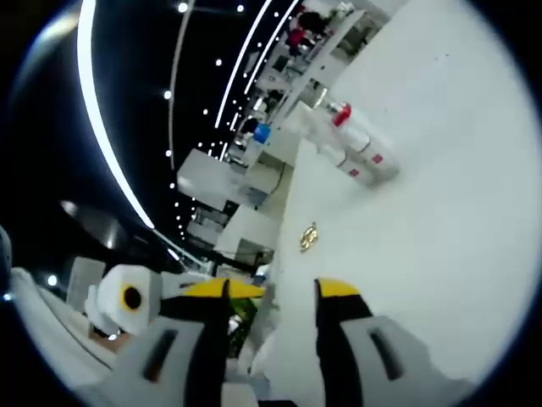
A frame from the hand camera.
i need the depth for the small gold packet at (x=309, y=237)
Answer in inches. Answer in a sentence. From where the picture was taken, the small gold packet at (x=309, y=237) is about 16.6 in away.
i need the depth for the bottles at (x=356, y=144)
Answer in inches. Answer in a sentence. From where the picture was taken, the bottles at (x=356, y=144) is about 8.8 in away.
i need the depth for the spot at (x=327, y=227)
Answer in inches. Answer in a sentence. From where the picture was taken, the spot at (x=327, y=227) is about 14.6 in away.
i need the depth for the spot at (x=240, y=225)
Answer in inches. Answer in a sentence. From where the picture was taken, the spot at (x=240, y=225) is about 80.3 in away.
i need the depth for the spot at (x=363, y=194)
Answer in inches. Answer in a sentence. From where the picture was taken, the spot at (x=363, y=194) is about 11.8 in away.
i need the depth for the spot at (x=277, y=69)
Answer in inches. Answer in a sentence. From where the picture was taken, the spot at (x=277, y=69) is about 171.5 in away.
